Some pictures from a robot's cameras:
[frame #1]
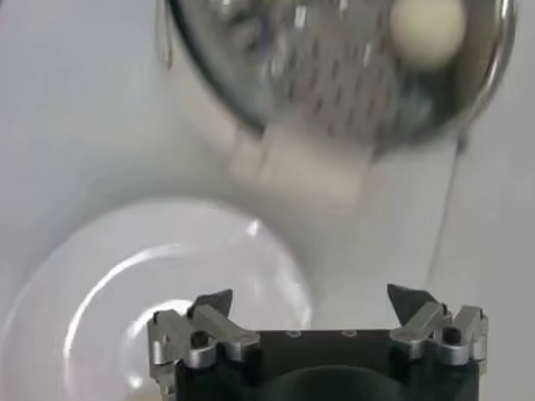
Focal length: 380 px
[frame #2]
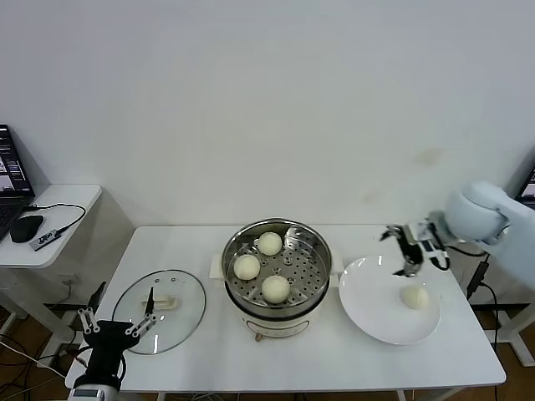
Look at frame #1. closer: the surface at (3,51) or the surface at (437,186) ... The surface at (3,51).
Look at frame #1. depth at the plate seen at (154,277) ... 0.411 metres.
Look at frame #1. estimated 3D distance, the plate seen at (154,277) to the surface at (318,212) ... 0.210 metres.
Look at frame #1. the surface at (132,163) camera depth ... 0.411 metres.
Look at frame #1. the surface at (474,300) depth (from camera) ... 0.575 metres.
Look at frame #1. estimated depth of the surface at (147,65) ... 0.420 metres.
